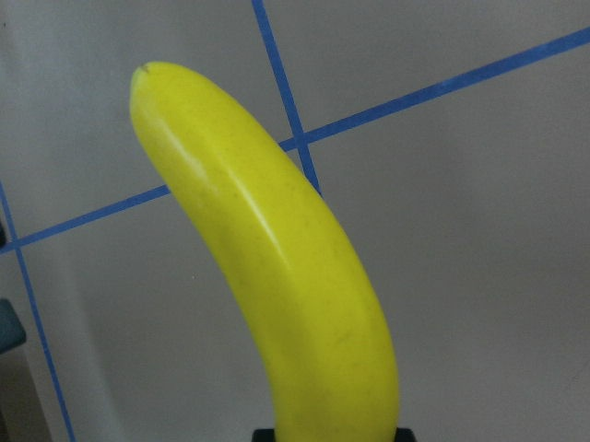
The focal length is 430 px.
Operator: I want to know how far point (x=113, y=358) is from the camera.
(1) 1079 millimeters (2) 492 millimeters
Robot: 2
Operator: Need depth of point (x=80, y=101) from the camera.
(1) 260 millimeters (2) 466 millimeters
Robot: 2
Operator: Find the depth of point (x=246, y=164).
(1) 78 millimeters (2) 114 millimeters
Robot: 2
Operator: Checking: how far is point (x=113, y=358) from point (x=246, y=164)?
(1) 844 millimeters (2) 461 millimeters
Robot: 2
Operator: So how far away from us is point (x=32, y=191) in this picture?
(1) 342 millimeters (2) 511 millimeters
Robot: 2
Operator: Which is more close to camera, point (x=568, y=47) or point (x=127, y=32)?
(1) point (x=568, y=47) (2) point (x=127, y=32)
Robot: 1
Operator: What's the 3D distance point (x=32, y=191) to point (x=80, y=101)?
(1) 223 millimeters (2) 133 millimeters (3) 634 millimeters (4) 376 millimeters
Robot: 2
